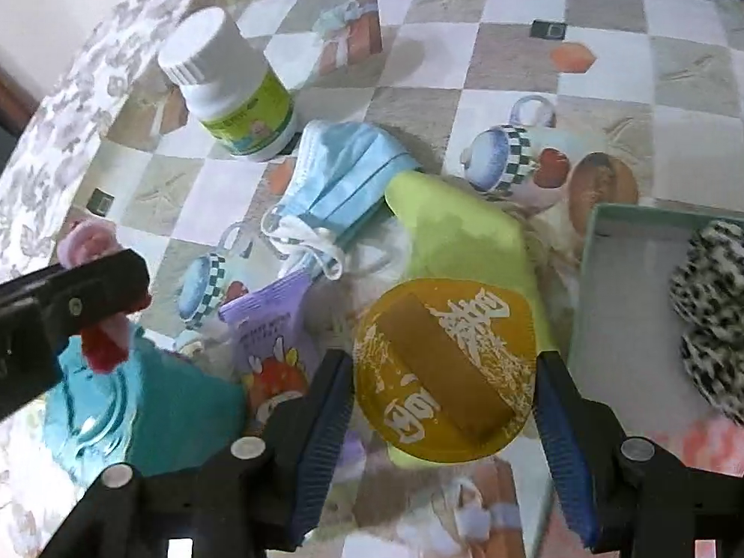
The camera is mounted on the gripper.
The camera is 22.5 cm above the table.
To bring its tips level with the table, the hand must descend 9.5 cm.
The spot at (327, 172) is 2.2 cm above the table.
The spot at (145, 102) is 1.8 cm above the table.
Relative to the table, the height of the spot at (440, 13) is 0.0 cm.
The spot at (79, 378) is 9.1 cm above the table.
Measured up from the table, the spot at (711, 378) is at 2.7 cm.
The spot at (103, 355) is 12.0 cm above the table.
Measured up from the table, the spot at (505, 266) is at 1.6 cm.
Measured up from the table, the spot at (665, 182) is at 0.0 cm.
